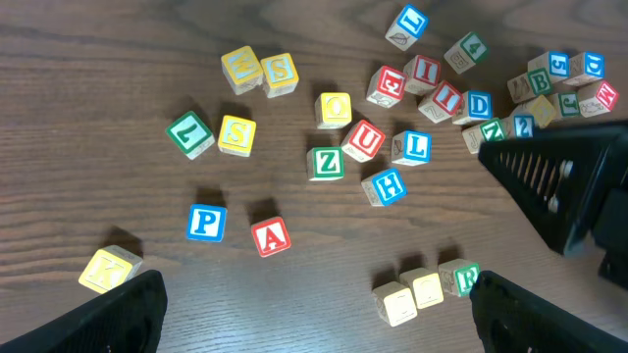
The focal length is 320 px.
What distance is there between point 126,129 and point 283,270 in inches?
7.98

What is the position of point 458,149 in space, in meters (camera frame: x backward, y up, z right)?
(-0.378, 0.033, 0.169)

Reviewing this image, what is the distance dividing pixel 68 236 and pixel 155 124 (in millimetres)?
126

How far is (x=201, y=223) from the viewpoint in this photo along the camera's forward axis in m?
0.278

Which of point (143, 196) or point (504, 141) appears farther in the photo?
point (143, 196)

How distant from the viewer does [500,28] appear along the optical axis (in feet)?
1.344

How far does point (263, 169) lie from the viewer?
0.325m

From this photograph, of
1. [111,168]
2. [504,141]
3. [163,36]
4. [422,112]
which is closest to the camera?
[504,141]

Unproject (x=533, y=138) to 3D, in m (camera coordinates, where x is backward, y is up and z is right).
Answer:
(-0.176, 0.021, 0.121)

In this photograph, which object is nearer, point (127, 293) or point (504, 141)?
point (127, 293)

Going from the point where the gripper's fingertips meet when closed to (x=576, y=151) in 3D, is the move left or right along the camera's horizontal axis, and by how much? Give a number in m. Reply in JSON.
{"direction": "right", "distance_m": 0.126}

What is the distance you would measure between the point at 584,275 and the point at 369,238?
0.973ft

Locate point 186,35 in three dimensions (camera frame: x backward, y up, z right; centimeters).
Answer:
(-32.1, 14.3, -13.1)

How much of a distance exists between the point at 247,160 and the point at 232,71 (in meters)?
0.086

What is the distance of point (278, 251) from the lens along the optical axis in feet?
0.955

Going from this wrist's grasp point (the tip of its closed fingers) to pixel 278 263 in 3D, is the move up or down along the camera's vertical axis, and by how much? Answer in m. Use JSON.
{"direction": "down", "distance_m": 0.053}

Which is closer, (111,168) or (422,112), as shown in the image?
(111,168)

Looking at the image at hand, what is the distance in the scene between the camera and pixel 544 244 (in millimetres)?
393

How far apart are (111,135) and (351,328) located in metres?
0.303

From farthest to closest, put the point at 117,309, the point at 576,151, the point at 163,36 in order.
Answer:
the point at 163,36, the point at 576,151, the point at 117,309

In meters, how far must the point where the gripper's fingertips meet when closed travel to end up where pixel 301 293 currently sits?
0.242

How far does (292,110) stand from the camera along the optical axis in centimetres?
33.8

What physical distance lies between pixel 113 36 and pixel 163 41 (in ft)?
0.148

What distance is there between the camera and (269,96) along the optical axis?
1.081ft

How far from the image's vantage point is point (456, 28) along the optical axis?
39.4 cm

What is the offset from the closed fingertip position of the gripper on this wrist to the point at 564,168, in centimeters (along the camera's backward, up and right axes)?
(-6.5, 3.8, 12.7)

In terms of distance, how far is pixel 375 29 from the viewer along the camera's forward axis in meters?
0.369
